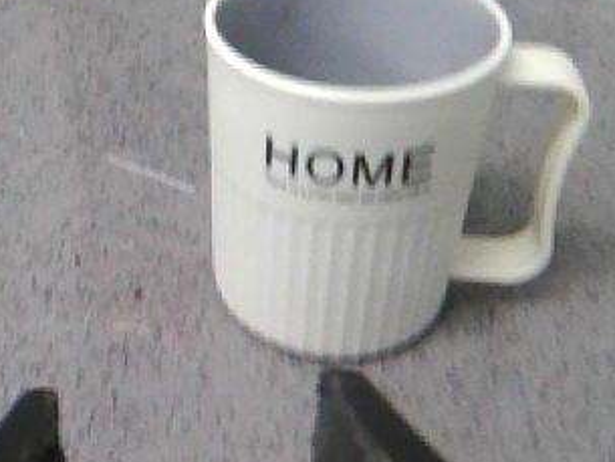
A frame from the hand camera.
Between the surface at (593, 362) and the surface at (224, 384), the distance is 4.4 inches.
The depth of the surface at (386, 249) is 11.1 inches.
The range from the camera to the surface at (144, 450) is 10.9 inches.
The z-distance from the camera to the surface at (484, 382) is 12.2 inches.
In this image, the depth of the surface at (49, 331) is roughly 12.1 inches.
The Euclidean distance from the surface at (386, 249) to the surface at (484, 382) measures 2.2 inches.
